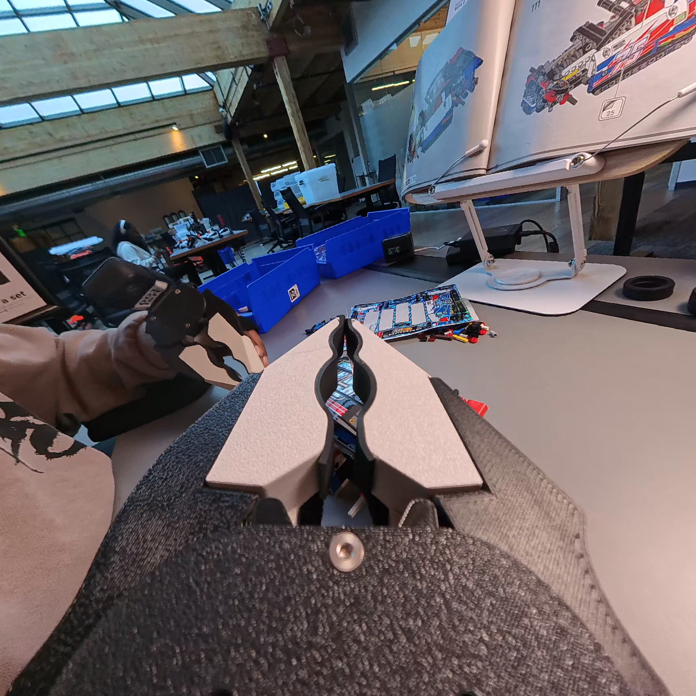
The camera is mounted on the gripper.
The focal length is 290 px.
depth of the spot at pixel 483,669 (inches): 1.5
depth at the spot at pixel 464,249 (inches): 23.4
farther one between the spot at pixel 17,51 and the spot at pixel 70,547: spot at pixel 17,51
